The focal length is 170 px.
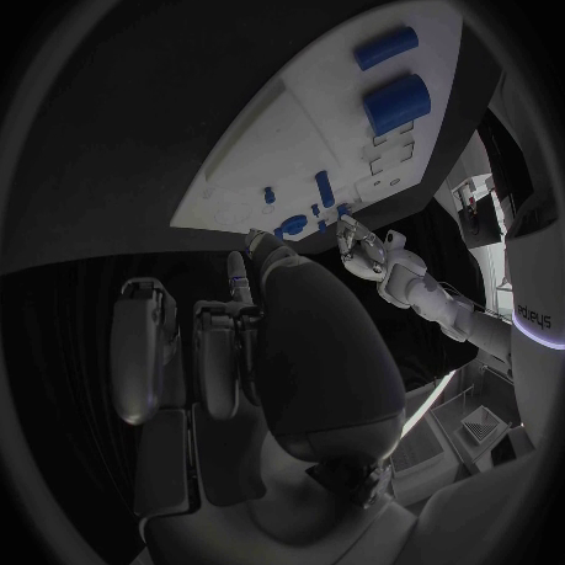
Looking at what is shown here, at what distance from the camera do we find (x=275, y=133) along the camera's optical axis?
124mm

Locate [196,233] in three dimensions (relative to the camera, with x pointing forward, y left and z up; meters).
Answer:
(0.277, 0.160, 0.074)

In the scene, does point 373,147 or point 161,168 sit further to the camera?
point 373,147

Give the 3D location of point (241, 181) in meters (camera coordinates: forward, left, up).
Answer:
(0.170, 0.045, 0.092)

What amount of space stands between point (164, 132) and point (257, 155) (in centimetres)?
9.0

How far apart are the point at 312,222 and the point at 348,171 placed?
0.18m

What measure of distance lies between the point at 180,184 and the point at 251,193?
3.54 inches

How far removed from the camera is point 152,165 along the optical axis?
0.12 meters

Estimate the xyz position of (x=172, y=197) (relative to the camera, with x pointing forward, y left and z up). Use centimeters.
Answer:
(17.3, 14.0, 8.8)

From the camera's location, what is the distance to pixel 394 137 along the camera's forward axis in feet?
0.48

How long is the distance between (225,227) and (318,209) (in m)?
0.18

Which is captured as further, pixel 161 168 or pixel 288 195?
pixel 288 195

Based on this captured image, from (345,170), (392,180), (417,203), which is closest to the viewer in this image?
(345,170)

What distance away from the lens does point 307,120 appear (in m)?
0.12

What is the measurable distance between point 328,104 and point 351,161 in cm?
10.8

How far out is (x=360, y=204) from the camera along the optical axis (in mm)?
369

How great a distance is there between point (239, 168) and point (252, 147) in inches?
1.01

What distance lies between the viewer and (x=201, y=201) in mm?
195

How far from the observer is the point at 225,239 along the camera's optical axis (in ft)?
1.14

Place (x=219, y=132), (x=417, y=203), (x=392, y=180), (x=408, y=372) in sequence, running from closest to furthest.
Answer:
(x=219, y=132), (x=392, y=180), (x=417, y=203), (x=408, y=372)

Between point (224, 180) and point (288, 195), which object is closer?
point (224, 180)

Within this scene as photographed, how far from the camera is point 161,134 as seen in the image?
0.322 feet

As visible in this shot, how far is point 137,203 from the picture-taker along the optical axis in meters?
0.15
